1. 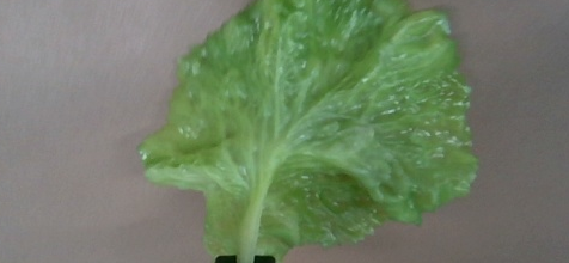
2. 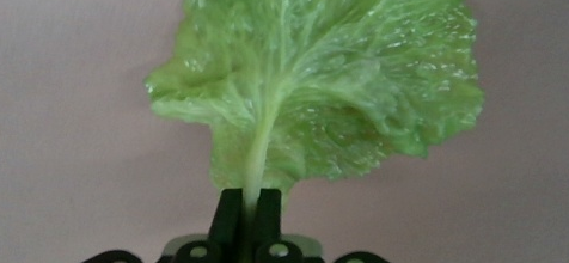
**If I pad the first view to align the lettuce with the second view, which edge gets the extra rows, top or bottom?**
bottom

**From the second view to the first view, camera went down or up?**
up

